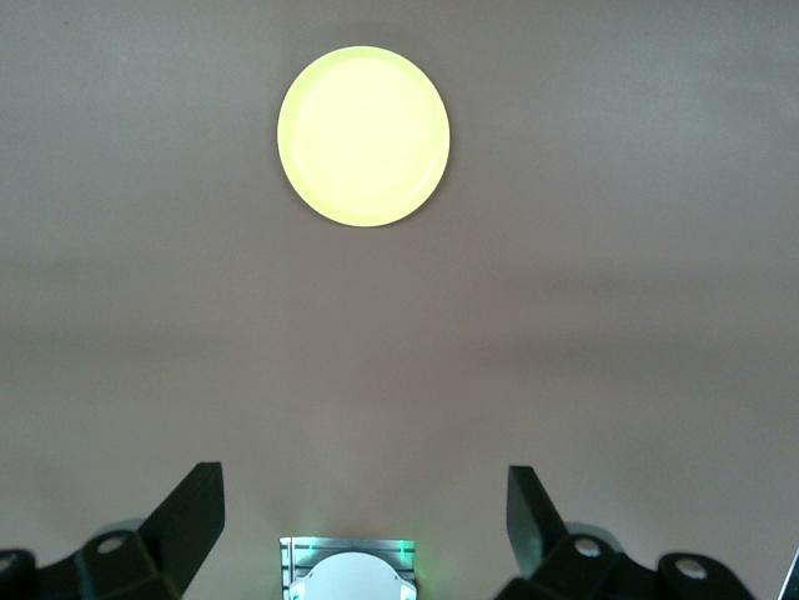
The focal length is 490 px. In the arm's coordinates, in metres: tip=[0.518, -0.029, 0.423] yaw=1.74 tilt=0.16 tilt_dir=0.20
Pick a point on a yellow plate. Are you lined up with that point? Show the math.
Yellow plate: at (362, 124)
Where the gripper would land: (387, 254)
Offset right in the picture ≈ -0.025 m
Offset up in the picture ≈ 0.145 m
Picture right, in the arm's axes = (cos(yaw), sin(yaw)) = (cos(1.74), sin(1.74)) = (-0.168, 0.986)
Picture up, in the arm's axes = (-sin(yaw), cos(yaw)) = (-0.986, -0.168)
Move = offset right × picture right + offset up × picture up = -0.025 × (-0.168, 0.986) + 0.145 × (-0.986, -0.168) = (-0.139, -0.049) m
Target = tip + move = (0.518, -0.029) + (-0.139, -0.049) = (0.379, -0.078) m
Distance to move = √((-0.139)² + (-0.049)²) = 0.147 m
Lined up (within 0.02 m)? 0.147 ≥ 0.02, so no
